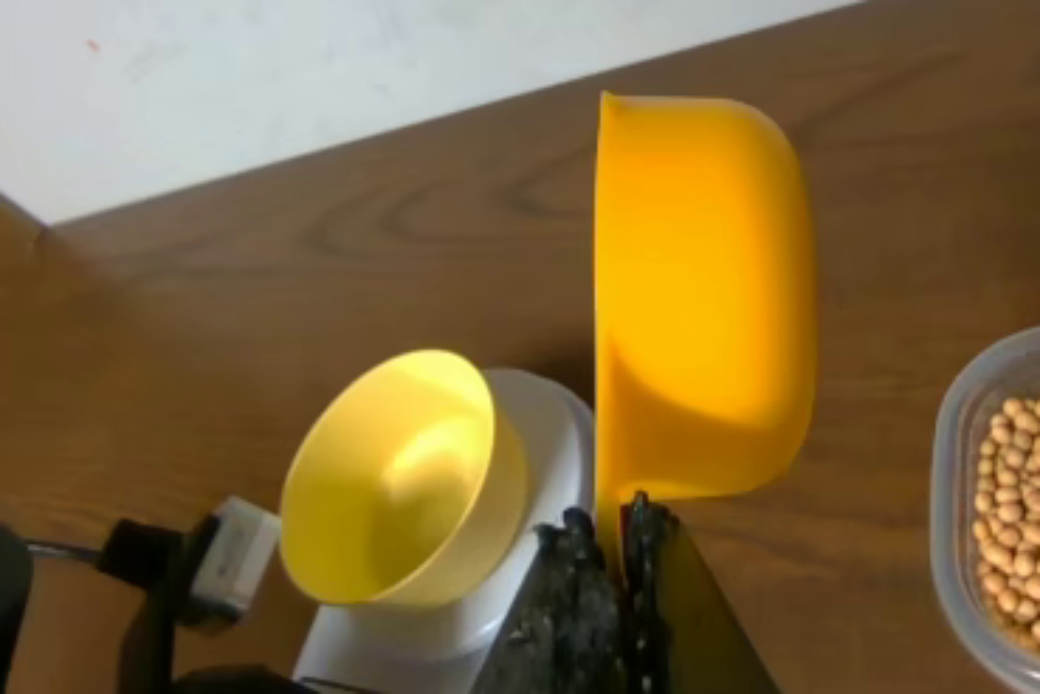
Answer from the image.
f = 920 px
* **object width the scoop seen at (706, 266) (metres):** 0.025
